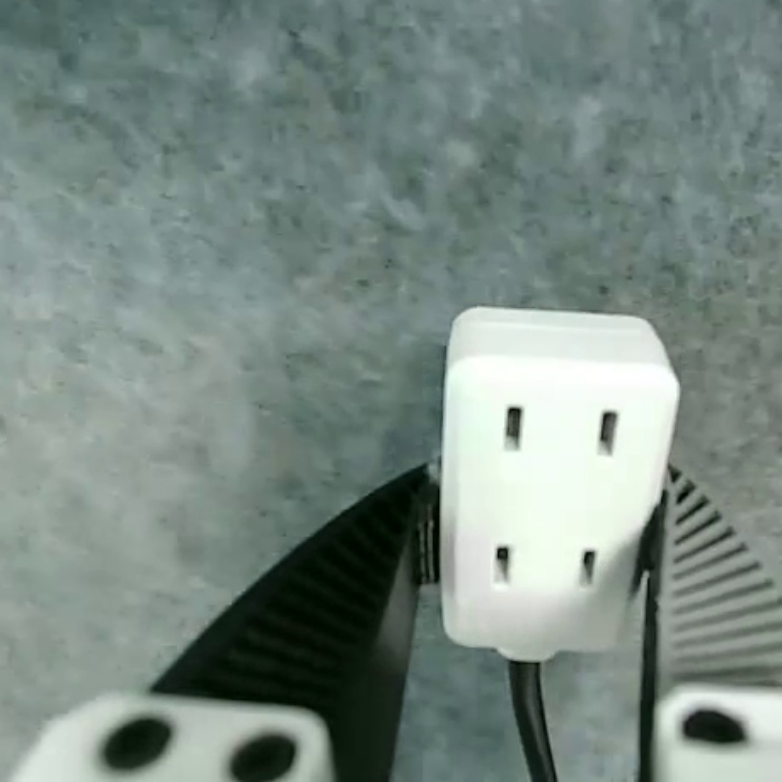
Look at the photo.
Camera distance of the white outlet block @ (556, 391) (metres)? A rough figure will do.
It's 0.11 metres away.
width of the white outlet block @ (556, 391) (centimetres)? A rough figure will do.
Close to 3 centimetres.
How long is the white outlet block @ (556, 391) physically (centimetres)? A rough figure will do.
About 6 centimetres, I think.
